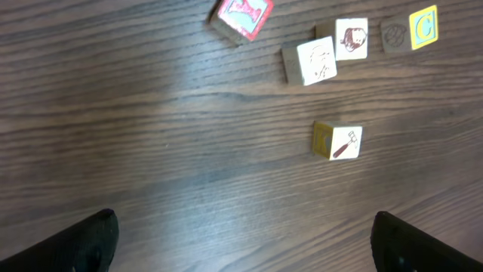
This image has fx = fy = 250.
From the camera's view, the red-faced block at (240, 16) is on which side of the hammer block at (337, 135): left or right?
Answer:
left
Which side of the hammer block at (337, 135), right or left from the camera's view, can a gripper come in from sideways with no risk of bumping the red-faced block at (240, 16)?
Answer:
right
